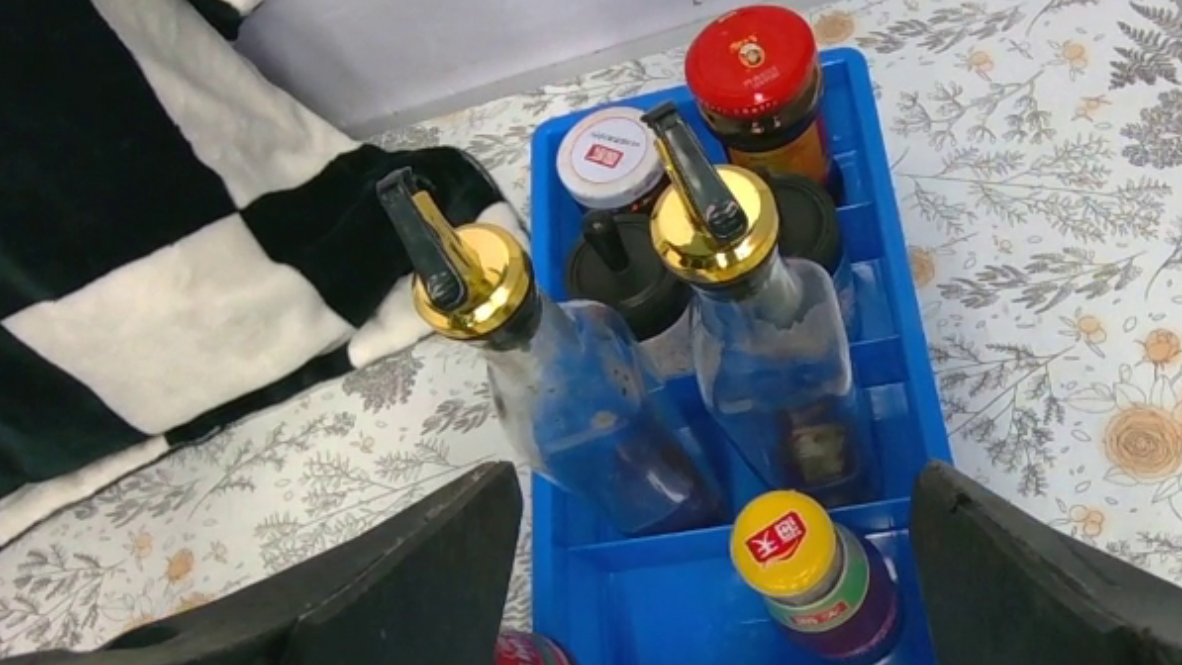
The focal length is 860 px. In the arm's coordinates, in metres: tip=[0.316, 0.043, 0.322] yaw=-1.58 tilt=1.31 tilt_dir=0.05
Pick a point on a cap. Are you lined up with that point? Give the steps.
Cap: at (785, 547)
Where the gripper would land, going straight down: (832, 624)
Error right in the image ≈ -0.007 m
Error up in the image ≈ 0.017 m
Image right, in the arm's axes = (cos(yaw), sin(yaw)) = (cos(-1.58), sin(-1.58)) = (-0.009, -1.000)
Image up, in the arm's axes = (-sin(yaw), cos(yaw)) = (1.000, -0.009)
Move = error right · image right + error up · image up = -0.007 · (-0.009, -1.000) + 0.017 · (1.000, -0.009) = (0.017, 0.007) m
Goal = tip + move = (0.316, 0.043) + (0.017, 0.007) = (0.333, 0.050) m
Length of the move = √(0.017² + 0.007²) = 0.018 m
Lined up (within 0.02 m)? 0.018 < 0.02, so yes
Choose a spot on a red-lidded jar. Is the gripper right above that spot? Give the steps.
Red-lidded jar: at (751, 62)
Where the gripper would land, going straight down: (832, 624)
Error right in the image ≈ -0.022 m
Error up in the image ≈ 0.267 m
Image right, in the arm's axes = (cos(yaw), sin(yaw)) = (cos(-1.58), sin(-1.58)) = (-0.009, -1.000)
Image up, in the arm's axes = (-sin(yaw), cos(yaw)) = (1.000, -0.009)
Move = error right · image right + error up · image up = -0.022 · (-0.009, -1.000) + 0.267 · (1.000, -0.009) = (0.267, 0.020) m
Goal = tip + move = (0.316, 0.043) + (0.267, 0.020) = (0.583, 0.063) m
Length of the move = √(0.267² + 0.020²) = 0.268 m
Lined up (within 0.02 m)? 0.268 ≥ 0.02, so no
